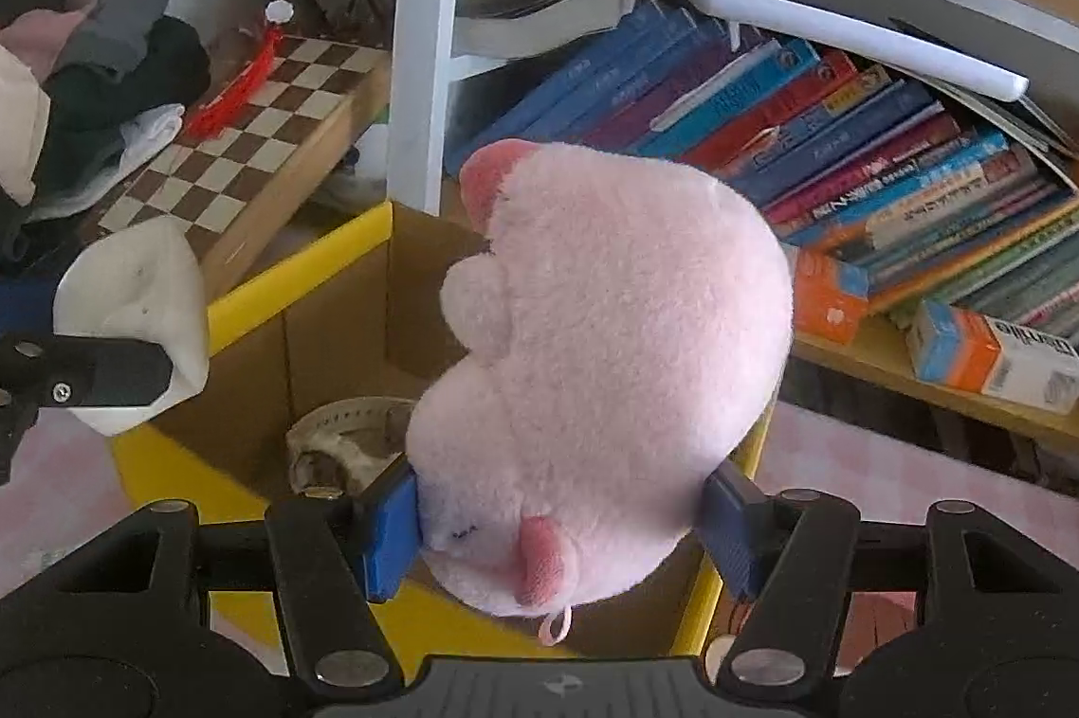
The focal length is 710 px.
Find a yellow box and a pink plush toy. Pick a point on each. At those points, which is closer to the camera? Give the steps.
Yellow box: pixel (280, 285), depth ≈ 32.5 cm
Pink plush toy: pixel (607, 375), depth ≈ 12.0 cm
Comparison: 12.0 < 32.5
Closer to the camera: pink plush toy
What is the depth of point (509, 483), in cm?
11.9
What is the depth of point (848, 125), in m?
0.475
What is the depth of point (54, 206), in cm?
45.5
